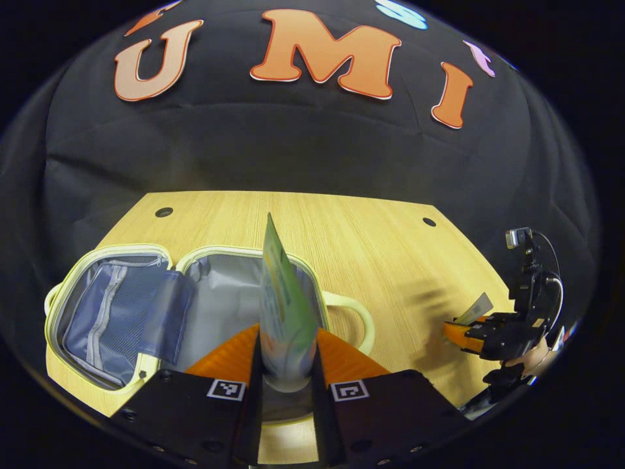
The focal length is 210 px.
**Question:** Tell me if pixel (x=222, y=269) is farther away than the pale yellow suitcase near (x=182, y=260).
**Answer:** yes

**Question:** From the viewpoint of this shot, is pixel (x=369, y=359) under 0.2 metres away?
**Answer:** yes

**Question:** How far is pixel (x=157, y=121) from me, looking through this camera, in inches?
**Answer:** roughly 15.0 inches

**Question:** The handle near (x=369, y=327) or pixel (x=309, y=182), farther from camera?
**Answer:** pixel (x=309, y=182)

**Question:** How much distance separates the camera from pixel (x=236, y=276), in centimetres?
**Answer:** roughly 33.4 centimetres

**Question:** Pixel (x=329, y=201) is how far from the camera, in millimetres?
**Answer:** roughly 672 millimetres

